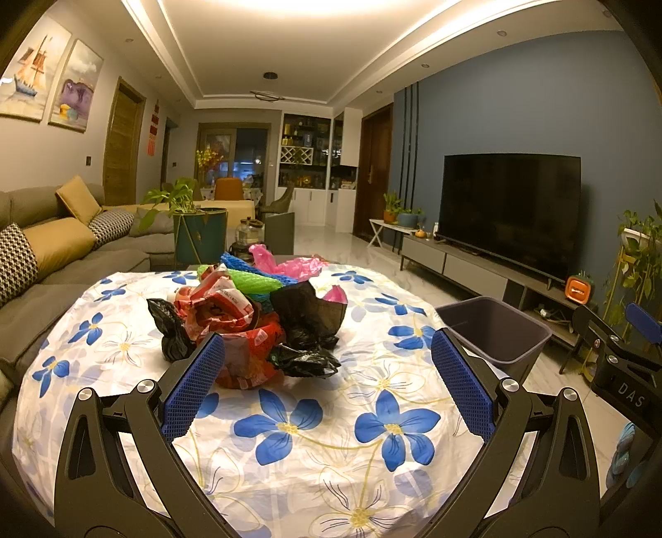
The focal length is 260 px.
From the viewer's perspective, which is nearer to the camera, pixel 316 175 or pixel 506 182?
pixel 506 182

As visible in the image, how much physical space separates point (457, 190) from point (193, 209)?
2.116m

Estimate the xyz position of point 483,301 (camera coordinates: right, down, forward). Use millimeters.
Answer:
(384, 92, 541)

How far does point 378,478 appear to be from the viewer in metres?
0.170

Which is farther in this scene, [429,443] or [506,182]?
[506,182]

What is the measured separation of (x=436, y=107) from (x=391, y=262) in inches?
74.82

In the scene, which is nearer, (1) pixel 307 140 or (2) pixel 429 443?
(2) pixel 429 443

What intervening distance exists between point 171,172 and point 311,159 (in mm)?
2876

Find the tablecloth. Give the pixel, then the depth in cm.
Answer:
(331,435), 21.2 cm

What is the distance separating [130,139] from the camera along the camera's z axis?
7.087 feet

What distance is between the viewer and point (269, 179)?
468.8cm

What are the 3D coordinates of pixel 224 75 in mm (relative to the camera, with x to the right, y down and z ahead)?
(-1616, -2901, 2825)

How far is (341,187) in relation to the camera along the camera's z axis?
177.54 inches

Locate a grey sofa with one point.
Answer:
[83,265]

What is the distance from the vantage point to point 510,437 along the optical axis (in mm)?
41

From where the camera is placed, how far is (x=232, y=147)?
14.342 ft

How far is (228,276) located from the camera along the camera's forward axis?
293 mm

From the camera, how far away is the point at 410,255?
2.360 m

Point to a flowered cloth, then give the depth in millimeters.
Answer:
(315,418), 230 millimeters

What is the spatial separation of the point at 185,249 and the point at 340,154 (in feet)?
13.799
